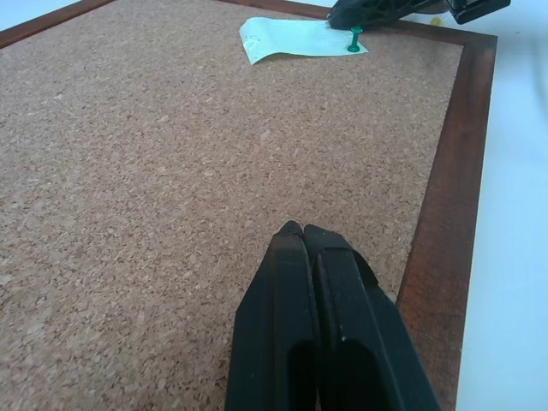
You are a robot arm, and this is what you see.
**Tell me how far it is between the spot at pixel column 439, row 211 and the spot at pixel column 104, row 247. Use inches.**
4.5 in

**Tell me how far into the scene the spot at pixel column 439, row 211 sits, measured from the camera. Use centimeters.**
11.8 cm

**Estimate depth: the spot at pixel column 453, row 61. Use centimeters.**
19.5 cm

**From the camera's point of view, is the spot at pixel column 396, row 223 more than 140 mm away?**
no

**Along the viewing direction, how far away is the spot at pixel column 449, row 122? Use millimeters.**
153 mm

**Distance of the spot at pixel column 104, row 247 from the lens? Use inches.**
4.3 in

